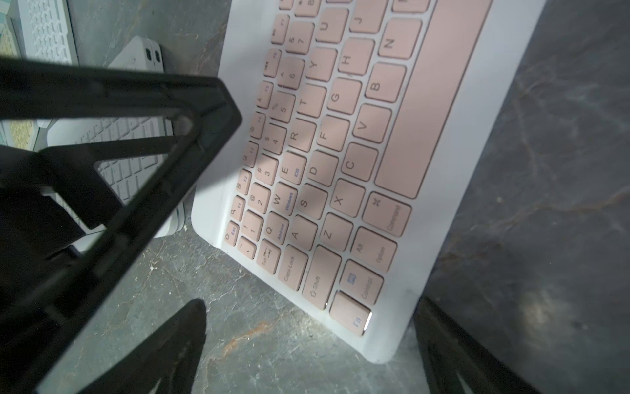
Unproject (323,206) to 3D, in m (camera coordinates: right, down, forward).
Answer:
(0.007, 0.008, 0.120)

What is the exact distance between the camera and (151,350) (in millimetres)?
68

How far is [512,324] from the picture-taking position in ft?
0.276

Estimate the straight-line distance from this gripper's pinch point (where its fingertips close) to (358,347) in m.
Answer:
0.036

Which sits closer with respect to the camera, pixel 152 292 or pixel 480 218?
pixel 480 218

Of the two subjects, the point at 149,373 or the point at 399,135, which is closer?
the point at 149,373

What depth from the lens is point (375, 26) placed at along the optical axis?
0.103 metres

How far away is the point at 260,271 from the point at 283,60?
12.0 centimetres

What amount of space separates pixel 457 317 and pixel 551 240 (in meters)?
0.043

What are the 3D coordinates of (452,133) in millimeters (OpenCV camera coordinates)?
(59, -22, 91)

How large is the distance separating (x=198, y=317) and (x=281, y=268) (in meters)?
0.051

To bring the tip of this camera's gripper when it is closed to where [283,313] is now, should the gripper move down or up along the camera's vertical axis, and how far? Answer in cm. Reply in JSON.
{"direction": "down", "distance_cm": 1.9}

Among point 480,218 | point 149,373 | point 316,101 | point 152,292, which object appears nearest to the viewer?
point 149,373

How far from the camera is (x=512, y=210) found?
0.272ft

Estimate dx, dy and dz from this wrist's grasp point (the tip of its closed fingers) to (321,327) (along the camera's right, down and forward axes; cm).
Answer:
(0.6, 2.1, 2.8)

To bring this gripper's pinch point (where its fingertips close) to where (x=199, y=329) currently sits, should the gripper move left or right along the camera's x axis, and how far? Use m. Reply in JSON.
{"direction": "left", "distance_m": 0.047}

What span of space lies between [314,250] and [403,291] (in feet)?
0.156

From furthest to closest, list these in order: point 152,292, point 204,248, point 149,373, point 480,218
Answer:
1. point 152,292
2. point 204,248
3. point 480,218
4. point 149,373

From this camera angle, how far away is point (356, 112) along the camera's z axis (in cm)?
10.9

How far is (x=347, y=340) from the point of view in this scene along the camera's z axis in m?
0.113

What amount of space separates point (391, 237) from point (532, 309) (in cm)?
5.3

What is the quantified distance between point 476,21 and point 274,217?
125mm

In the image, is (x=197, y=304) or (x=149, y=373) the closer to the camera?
(x=149, y=373)

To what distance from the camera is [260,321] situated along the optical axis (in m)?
0.145

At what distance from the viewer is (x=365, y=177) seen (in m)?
0.109

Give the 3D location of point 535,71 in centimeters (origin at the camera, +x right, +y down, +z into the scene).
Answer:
(8.0, -4.0, 7.8)

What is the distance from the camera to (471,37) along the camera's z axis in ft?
0.282
